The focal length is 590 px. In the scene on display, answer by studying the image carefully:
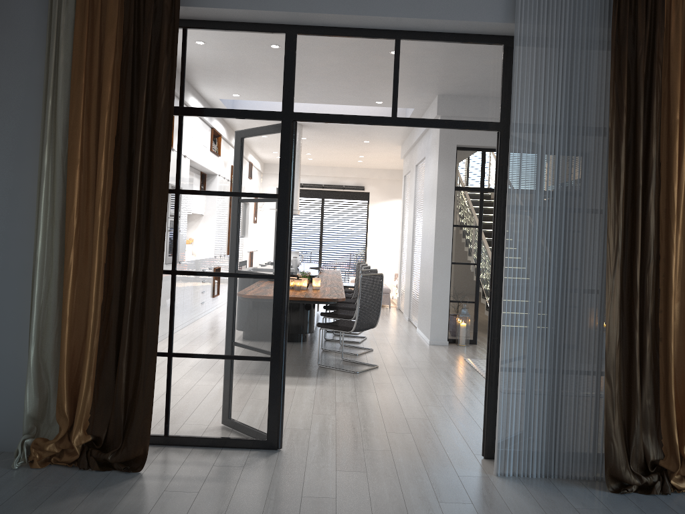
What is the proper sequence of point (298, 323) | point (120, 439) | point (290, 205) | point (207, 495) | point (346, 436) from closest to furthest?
point (207, 495) → point (120, 439) → point (290, 205) → point (346, 436) → point (298, 323)

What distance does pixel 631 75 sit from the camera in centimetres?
348

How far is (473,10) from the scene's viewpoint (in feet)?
11.7

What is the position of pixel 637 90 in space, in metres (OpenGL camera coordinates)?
(1.71, 0.88, -3.44)

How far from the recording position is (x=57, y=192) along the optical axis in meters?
3.46

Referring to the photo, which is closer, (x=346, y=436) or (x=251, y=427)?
(x=251, y=427)

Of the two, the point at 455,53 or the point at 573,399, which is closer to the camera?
the point at 573,399

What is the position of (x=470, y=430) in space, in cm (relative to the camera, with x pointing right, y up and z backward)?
(94, -139, -435)

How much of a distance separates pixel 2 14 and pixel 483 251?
7863 millimetres

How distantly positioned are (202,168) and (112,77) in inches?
29.0

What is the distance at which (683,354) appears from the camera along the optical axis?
3472 mm

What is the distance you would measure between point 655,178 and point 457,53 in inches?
55.7

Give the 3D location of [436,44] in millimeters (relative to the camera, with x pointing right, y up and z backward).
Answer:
(599, 1255, -3779)

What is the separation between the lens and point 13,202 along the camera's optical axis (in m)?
3.53

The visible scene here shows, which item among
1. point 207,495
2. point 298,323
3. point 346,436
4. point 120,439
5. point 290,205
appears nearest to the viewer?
point 207,495

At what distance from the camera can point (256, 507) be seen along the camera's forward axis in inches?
117

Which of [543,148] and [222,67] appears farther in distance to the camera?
[222,67]

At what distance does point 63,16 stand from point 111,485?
2.67 m

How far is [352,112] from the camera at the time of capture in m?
3.78

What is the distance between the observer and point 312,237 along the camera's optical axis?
1670cm

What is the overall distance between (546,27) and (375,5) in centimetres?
103

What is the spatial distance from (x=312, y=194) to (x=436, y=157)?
8585 mm

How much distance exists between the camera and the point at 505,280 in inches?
139
